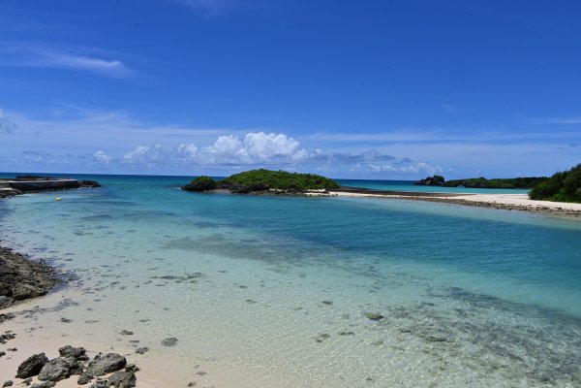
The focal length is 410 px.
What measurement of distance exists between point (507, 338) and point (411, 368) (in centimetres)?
351

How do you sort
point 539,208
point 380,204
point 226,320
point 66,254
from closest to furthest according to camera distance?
1. point 226,320
2. point 66,254
3. point 539,208
4. point 380,204

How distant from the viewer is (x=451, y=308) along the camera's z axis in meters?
12.9

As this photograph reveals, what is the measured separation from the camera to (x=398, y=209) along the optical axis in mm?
53500

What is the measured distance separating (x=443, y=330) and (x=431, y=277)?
241 inches

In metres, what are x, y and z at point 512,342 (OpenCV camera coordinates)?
(5.62, 3.76, 10.32)

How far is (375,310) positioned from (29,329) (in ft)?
31.4

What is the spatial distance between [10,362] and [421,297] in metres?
11.9

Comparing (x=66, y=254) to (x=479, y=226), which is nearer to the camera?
(x=66, y=254)

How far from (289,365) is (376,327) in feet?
10.9

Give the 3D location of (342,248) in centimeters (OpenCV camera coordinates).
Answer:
(302, 319, 2381)

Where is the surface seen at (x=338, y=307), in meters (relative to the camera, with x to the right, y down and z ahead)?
(1.51, 3.56, 12.87)

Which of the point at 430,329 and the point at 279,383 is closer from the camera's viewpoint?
the point at 279,383

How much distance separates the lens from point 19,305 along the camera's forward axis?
40.8 ft

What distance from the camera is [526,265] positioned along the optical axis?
1980 cm

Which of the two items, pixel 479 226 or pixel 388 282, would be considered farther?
pixel 479 226

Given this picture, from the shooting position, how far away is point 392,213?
46.4 m

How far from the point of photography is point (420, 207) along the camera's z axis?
57750 mm

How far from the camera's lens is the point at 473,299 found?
14070 millimetres

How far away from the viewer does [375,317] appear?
1198 centimetres

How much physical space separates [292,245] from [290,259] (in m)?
4.13

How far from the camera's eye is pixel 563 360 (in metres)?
9.36

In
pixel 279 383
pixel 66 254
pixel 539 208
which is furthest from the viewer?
pixel 539 208
